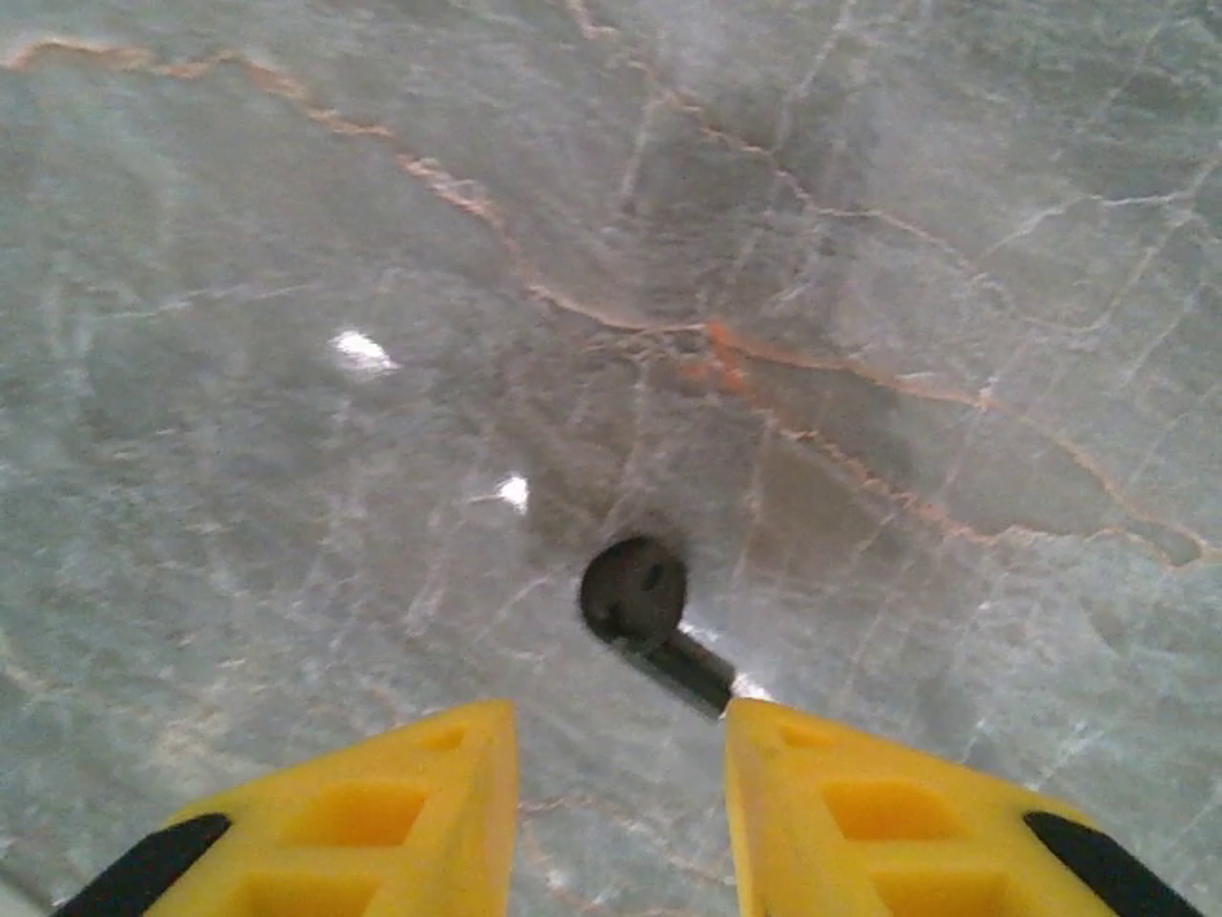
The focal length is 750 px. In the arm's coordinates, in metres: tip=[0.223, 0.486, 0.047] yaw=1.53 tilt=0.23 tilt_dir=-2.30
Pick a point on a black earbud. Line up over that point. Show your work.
Black earbud: at (640, 598)
Spot straight below the gripper: (642, 659)
Gap right in the picture: about -0.001 m
Gap up in the picture: about 0.009 m
Picture right, in the arm's axes = (cos(yaw), sin(yaw)) = (cos(1.53), sin(1.53)) = (0.041, 0.999)
Picture up, in the arm's axes = (-sin(yaw), cos(yaw)) = (-0.999, 0.041)
Move = gap right * picture right + gap up * picture up = -0.001 * (0.041, 0.999) + 0.009 * (-0.999, 0.041) = (-0.009, -0.001) m
Goal = tip + move = (0.223, 0.486) + (-0.009, -0.001) = (0.214, 0.485) m
Distance to move = sqrt((-0.009)^2 + (-0.001)^2) = 0.009 m
Lined up already (within 0.02 m)? 0.009 < 0.02, so yes
